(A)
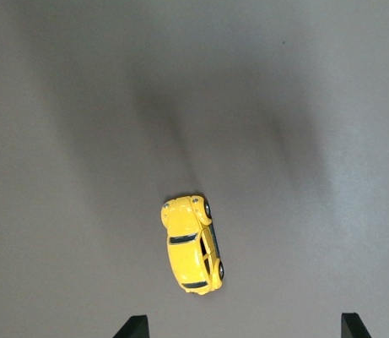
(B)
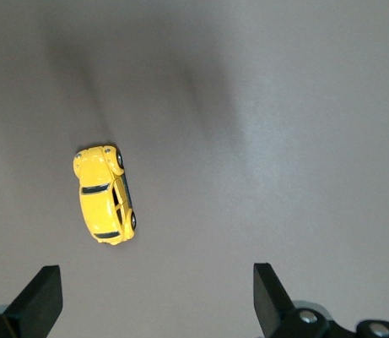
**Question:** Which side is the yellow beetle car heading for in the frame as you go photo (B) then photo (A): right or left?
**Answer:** right

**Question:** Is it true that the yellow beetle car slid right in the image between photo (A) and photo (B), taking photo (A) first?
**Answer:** no

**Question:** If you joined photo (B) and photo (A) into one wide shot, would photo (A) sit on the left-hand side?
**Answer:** yes

